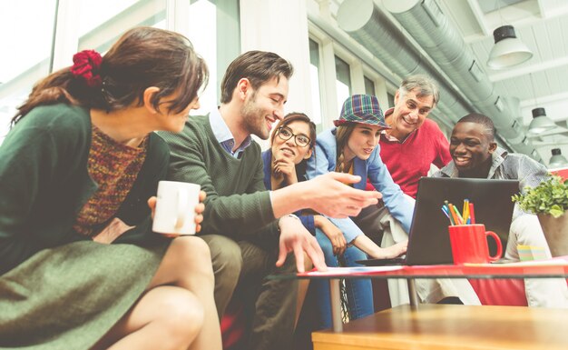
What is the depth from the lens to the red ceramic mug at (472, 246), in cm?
103.8
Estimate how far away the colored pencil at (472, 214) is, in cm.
111.8
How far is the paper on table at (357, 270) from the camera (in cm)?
100.9
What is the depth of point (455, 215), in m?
1.09
